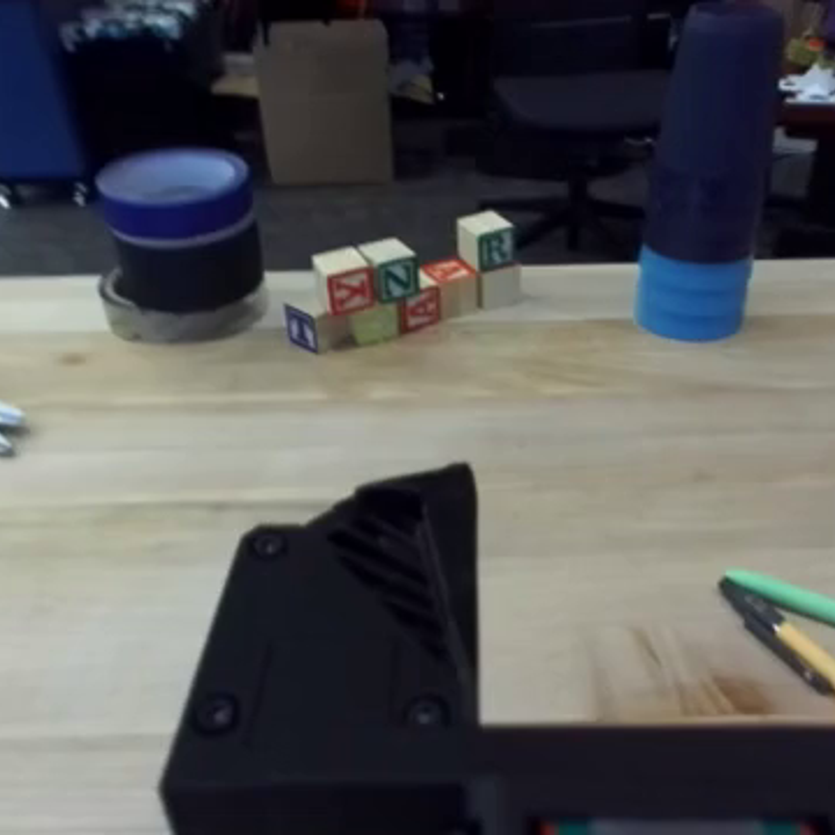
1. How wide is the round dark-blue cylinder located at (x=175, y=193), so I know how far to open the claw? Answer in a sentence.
For the round dark-blue cylinder located at (x=175, y=193), the width is 8.8 cm.
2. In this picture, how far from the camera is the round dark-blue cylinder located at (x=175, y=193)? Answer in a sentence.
The distance from the camera to the round dark-blue cylinder located at (x=175, y=193) comes out to 53.0 cm.
